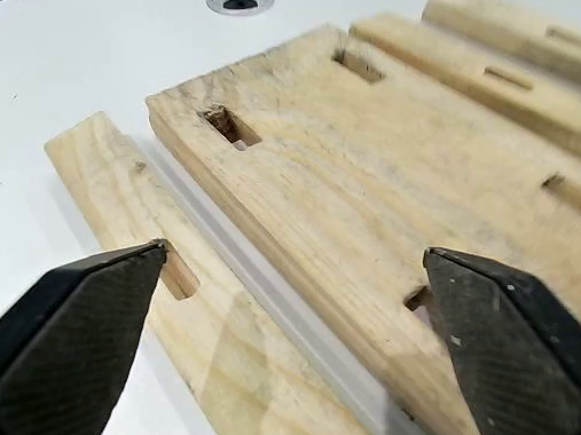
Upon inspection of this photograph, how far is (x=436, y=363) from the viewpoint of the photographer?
4.54 inches

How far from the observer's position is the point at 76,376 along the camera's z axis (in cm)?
6.4

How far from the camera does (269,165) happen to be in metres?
0.176

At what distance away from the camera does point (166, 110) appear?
0.685 feet

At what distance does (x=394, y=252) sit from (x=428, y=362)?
44 mm

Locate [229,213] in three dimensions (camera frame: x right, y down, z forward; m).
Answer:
(-0.030, -0.002, 0.173)

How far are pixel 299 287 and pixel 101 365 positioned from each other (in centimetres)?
8.7

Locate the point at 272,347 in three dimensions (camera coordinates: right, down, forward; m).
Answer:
(-0.007, 0.049, 0.129)

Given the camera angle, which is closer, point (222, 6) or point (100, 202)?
point (100, 202)

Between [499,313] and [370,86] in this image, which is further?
[370,86]

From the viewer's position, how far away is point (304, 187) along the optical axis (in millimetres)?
165

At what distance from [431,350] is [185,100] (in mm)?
187

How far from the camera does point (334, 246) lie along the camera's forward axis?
0.145 metres

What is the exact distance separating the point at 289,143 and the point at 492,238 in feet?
0.350

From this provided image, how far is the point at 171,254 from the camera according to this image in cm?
15.9

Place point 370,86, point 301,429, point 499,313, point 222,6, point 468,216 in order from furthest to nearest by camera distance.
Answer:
1. point 222,6
2. point 370,86
3. point 468,216
4. point 301,429
5. point 499,313

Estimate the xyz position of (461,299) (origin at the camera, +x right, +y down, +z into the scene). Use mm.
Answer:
(40, 19, 78)

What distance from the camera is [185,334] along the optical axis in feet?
0.444

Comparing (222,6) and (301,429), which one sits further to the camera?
(222,6)

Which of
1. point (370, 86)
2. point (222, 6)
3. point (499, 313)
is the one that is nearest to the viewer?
point (499, 313)

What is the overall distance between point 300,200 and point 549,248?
4.21 inches

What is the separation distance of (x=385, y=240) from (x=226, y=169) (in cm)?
8.7

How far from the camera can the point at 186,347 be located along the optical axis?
0.434ft
